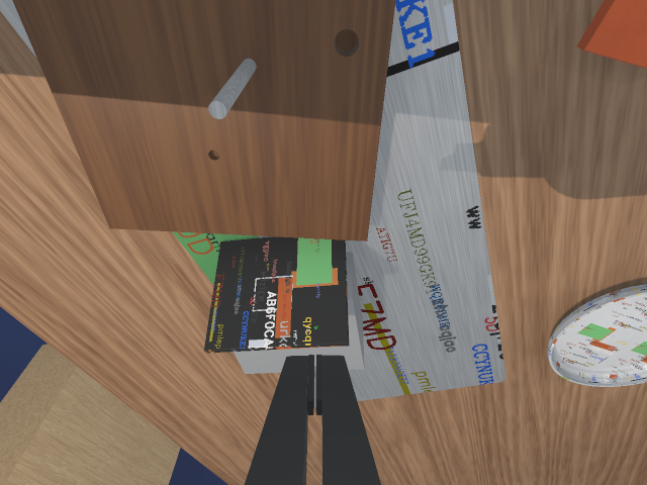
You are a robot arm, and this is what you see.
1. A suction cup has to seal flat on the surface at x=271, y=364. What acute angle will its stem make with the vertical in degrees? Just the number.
0
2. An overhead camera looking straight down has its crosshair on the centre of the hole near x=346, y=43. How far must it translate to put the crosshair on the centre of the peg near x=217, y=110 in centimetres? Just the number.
4.9
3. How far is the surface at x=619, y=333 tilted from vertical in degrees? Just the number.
90
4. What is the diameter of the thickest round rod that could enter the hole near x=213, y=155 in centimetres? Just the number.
0.6
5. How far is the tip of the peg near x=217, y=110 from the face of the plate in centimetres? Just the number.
5.8
